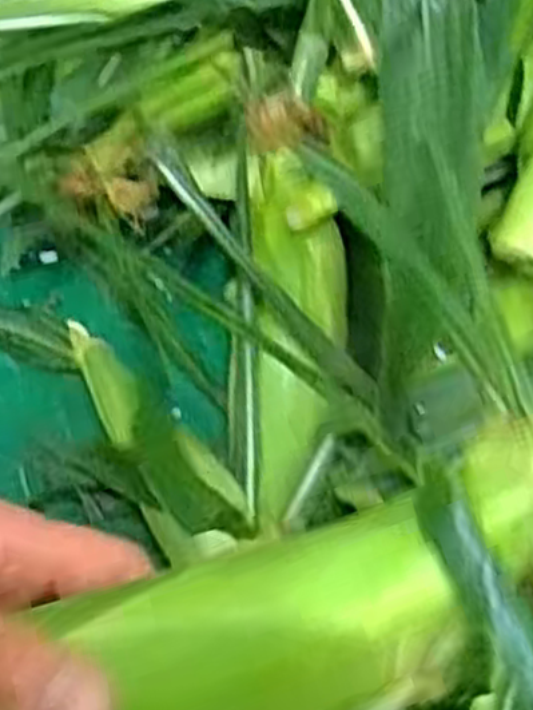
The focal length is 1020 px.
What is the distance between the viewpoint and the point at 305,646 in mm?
251

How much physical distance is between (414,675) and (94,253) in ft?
1.24

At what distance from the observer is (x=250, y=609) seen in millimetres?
254

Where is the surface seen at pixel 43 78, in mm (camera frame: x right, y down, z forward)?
(-127, -157, 573)

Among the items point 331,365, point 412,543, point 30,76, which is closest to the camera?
point 412,543

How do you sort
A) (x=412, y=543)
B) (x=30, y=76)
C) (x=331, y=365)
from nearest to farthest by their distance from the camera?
1. (x=412, y=543)
2. (x=331, y=365)
3. (x=30, y=76)

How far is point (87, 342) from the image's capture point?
54.8 centimetres

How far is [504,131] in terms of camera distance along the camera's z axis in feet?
1.80

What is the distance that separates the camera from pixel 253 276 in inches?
18.86

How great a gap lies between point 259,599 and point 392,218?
206 millimetres

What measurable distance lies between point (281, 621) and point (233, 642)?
0.01m

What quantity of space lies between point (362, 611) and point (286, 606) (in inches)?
0.72

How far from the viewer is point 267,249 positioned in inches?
20.00

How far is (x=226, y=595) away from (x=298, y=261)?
0.27m

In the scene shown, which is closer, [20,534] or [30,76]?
[20,534]

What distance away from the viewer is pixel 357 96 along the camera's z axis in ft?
1.40

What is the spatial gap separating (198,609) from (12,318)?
329 millimetres

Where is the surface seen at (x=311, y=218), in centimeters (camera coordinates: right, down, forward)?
(2.2, -6.7, 49.7)

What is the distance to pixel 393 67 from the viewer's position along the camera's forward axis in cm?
39.8

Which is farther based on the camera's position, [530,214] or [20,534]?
[530,214]

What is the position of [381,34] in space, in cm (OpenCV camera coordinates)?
(4.5, -12.6, 39.1)

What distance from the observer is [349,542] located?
264 millimetres

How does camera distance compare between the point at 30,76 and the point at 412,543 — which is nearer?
the point at 412,543
